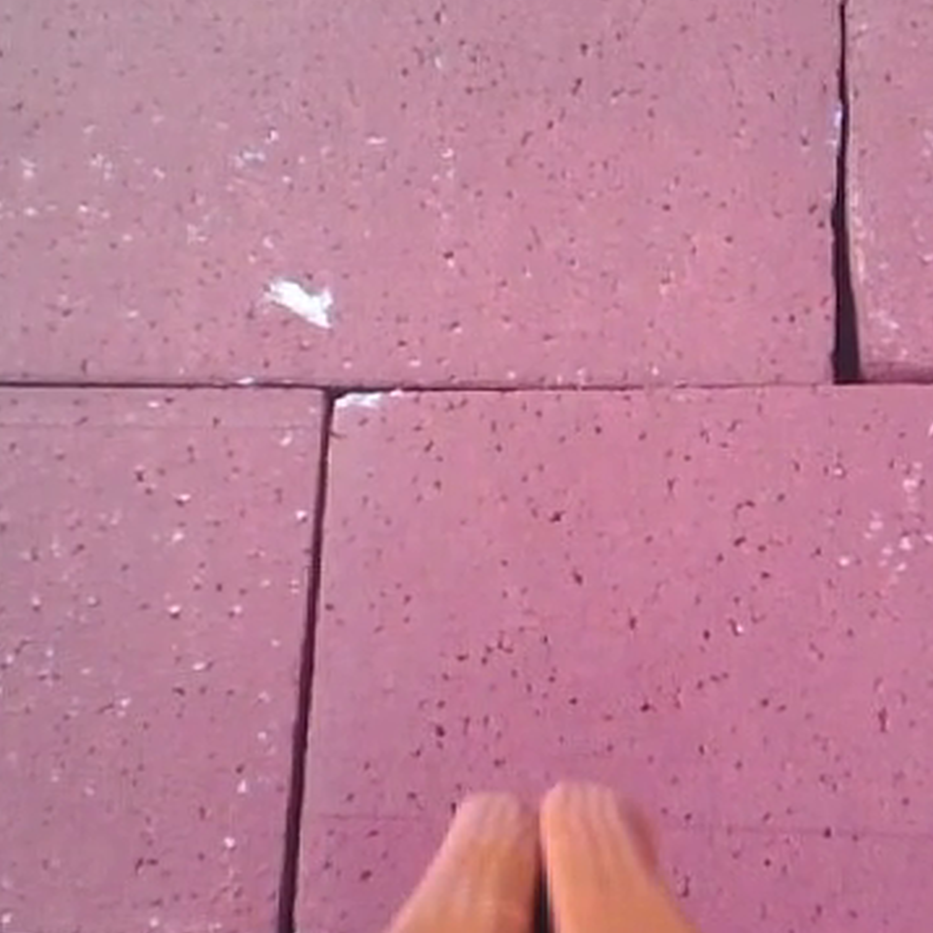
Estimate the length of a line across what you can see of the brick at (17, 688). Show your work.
Actual size ≈ 11.9 cm
Endpoints: (15, 932), (21, 395)
Size in pixels = √((21 - 15)² + (932 - 395)²) = 537 px
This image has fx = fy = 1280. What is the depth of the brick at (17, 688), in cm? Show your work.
Distance = focal length × actual size / size in pixels = 1280 × 11.9 / 537 = 28.4 cm
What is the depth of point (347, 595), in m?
0.275
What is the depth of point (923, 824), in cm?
24.8
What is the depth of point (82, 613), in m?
0.283
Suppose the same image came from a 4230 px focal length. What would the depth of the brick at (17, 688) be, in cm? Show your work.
Distance = focal length × actual size / size in pixels = 4230 × 11.9 / 537 = 93.7 cm
